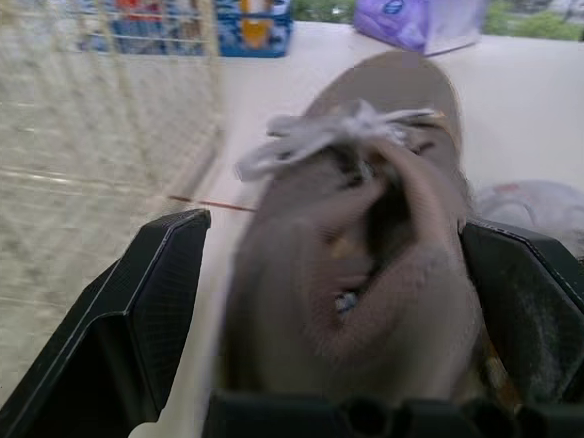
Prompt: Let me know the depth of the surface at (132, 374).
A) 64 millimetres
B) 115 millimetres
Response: A) 64 millimetres

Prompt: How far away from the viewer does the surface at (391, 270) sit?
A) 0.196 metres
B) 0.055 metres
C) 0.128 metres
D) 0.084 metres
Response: D) 0.084 metres

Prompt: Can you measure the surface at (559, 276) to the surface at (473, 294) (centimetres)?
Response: 2.0 centimetres

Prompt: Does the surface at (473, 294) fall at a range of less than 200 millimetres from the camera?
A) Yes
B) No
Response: A) Yes

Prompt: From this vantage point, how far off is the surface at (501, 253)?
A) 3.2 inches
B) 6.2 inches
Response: A) 3.2 inches

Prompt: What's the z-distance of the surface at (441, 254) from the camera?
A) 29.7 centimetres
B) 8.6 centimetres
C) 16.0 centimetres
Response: B) 8.6 centimetres

